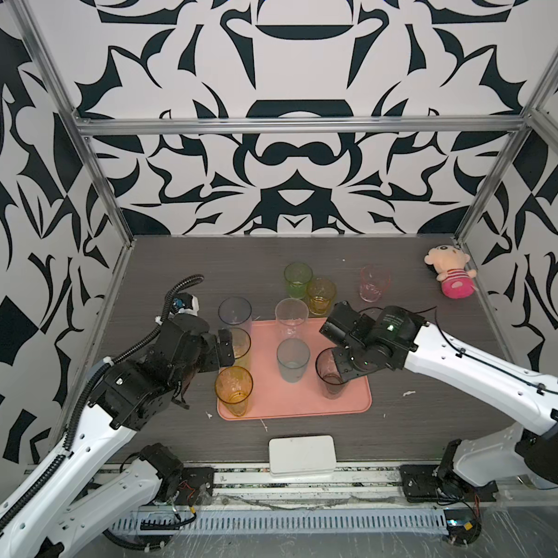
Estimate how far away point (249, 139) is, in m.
1.009
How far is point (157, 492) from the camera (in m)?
0.635
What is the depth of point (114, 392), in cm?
46.4
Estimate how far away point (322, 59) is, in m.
0.845
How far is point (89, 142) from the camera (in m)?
0.996
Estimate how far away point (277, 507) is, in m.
0.732
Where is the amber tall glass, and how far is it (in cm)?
(237, 381), 79.1 cm
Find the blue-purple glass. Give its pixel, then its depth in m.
(234, 311), 0.880 m
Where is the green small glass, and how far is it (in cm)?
(298, 277), 108.9 cm
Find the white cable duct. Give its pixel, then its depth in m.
(331, 520), 0.718 m
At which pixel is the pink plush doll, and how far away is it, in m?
(450, 263), 1.079 m
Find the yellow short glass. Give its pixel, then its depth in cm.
(321, 291), 104.1 cm
